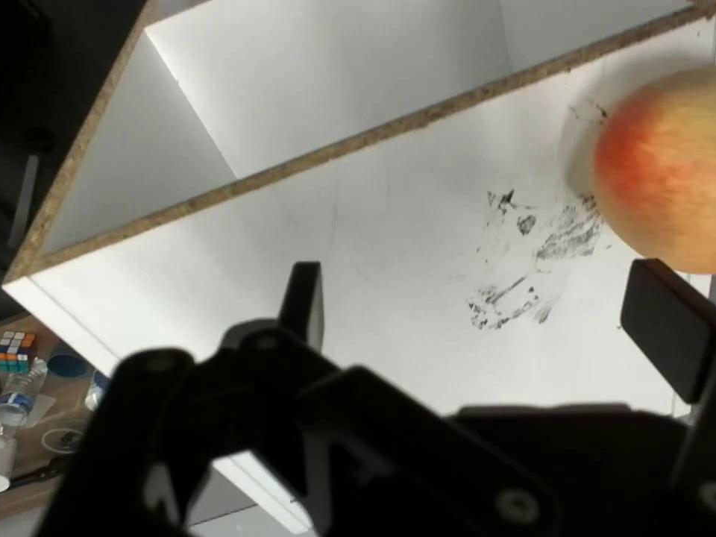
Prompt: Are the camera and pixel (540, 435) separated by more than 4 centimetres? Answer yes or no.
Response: yes

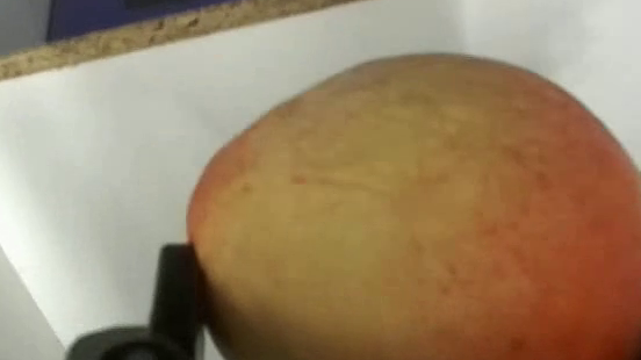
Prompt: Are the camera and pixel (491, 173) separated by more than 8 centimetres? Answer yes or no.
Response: yes

